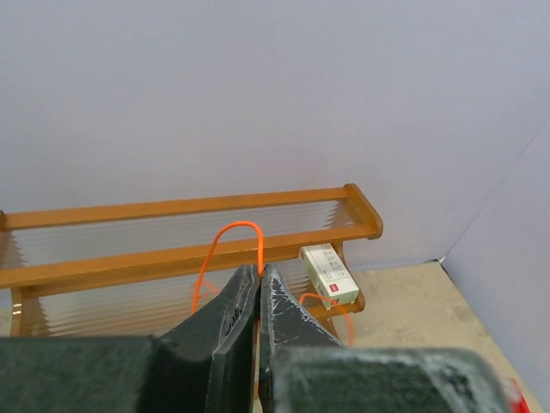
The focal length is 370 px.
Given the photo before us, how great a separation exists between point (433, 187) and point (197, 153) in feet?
1.584

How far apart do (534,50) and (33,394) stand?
74.7cm

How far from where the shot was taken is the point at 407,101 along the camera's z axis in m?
0.577

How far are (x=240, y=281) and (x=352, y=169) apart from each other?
55.7 centimetres

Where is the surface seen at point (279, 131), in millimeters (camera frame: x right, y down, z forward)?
(7, -112, 552)

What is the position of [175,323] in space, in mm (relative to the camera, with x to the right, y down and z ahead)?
(-182, 214, 677)

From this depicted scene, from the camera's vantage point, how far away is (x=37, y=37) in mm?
395

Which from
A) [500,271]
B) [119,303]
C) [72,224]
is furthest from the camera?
[500,271]

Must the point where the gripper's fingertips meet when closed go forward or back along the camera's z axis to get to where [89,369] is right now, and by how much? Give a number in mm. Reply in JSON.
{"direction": "back", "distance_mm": 117}

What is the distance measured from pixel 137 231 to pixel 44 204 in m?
0.136

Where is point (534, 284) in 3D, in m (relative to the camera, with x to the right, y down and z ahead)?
(0.536, 0.160, 0.743)

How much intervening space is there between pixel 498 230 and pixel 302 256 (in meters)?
0.492

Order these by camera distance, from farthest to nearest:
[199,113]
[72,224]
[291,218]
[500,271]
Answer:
[500,271] > [291,218] > [199,113] > [72,224]

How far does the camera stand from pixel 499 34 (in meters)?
0.541

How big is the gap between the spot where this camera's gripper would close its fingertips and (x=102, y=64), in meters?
0.389

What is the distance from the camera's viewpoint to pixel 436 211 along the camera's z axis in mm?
805

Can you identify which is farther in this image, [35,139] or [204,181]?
[204,181]

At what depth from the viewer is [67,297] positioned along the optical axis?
0.631m

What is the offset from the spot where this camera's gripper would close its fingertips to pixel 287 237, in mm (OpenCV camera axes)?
(22, 16, 352)

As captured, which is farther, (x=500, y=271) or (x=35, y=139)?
(x=500, y=271)

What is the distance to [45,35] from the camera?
39.5 centimetres

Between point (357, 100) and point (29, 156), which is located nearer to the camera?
point (29, 156)

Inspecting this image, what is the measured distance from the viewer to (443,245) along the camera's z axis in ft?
2.998

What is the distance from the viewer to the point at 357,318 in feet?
2.535

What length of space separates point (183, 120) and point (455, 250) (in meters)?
0.770

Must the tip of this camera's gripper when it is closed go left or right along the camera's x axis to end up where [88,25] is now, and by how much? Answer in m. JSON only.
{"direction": "left", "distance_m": 0.196}

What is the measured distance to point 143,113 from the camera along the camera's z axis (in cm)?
47.8
